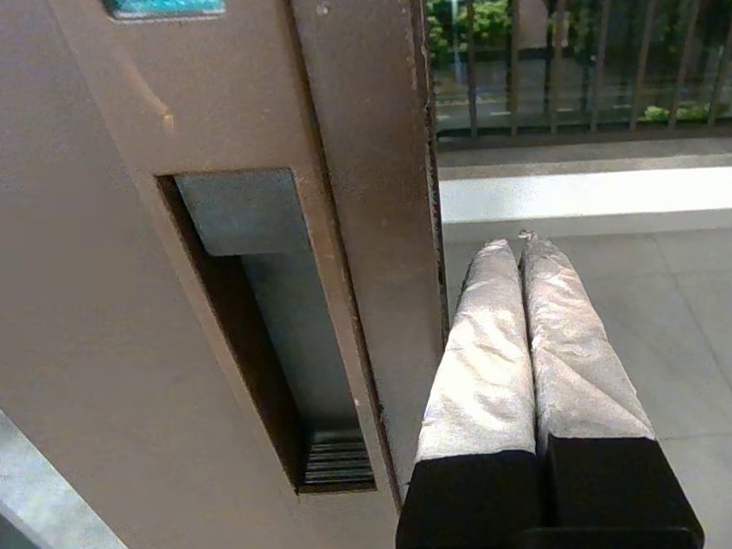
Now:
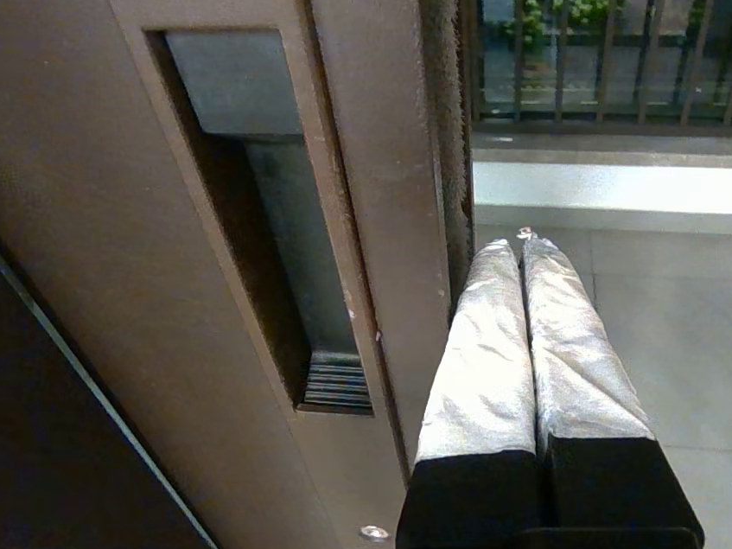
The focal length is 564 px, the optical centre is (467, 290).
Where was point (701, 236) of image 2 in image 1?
[584, 237]
